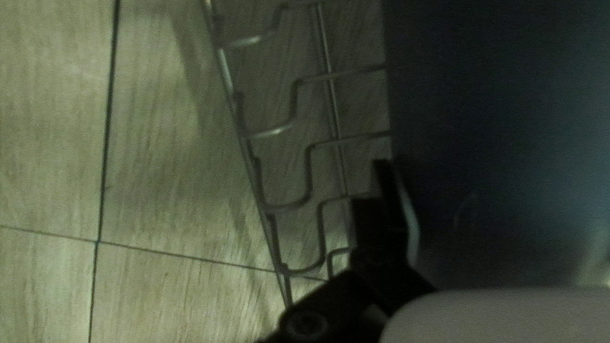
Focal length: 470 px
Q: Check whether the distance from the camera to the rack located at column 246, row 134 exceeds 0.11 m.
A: Yes
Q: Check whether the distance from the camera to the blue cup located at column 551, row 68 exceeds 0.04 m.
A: Yes
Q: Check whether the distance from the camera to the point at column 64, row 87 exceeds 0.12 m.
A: Yes
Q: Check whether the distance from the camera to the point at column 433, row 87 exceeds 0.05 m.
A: Yes
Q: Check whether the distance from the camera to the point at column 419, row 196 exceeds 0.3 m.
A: No
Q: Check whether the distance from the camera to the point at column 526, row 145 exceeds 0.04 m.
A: Yes
